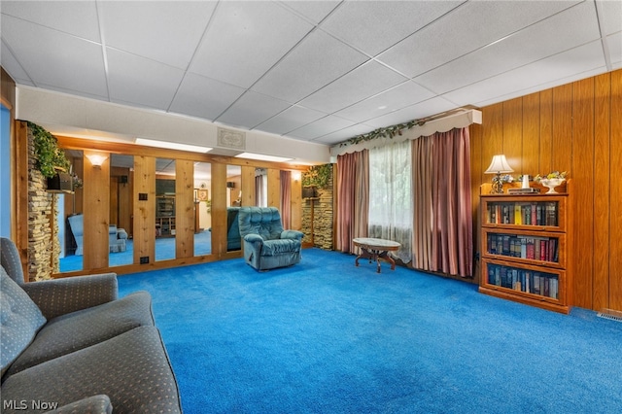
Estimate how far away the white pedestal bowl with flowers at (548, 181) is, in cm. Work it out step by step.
Endpoints: (534, 180), (567, 174)
True size ~ 36.5 cm
Apparent size = sqrt((567 - 534)**2 + (180 - 174)**2) = 34 px
Focal length ~ 260 px
Distance = focal length * true size / apparent size = 260 * 36.5 / 34 = 279.1 cm
